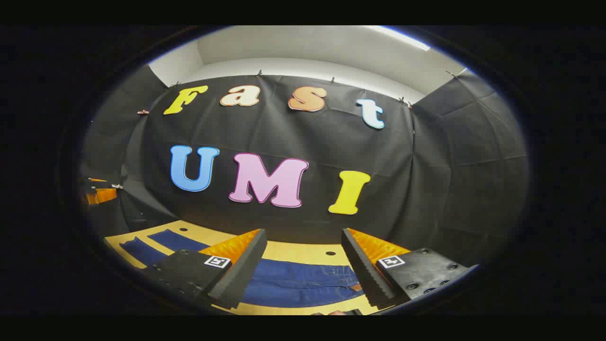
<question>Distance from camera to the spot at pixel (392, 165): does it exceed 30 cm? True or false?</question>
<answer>True</answer>
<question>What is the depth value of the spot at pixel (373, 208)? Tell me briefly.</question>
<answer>78.9 cm or so.</answer>
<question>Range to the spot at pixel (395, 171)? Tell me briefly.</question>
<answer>78.7 cm from the camera.</answer>
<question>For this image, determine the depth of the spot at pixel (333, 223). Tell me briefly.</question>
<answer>It's 79.5 cm away.</answer>
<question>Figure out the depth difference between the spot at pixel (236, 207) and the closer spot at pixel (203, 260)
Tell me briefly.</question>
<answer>By about 71.7 cm.</answer>
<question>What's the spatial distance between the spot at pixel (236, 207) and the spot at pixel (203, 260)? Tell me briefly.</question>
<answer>roughly 80.1 cm</answer>
